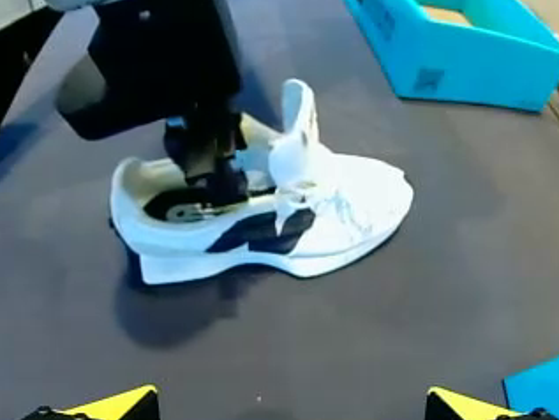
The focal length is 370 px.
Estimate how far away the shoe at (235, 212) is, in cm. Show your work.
True size ≈ 23.1 cm
Endpoints: (139, 260), (353, 155)
Size in the image = √((353 - 139)² + (260 - 155)²) = 238 px
Distance from the camera = focal length × true size / size in the image = 370 × 23.1 / 238 = 35.9 cm
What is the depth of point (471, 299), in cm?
36.5
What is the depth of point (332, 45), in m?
0.557
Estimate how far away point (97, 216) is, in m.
0.382
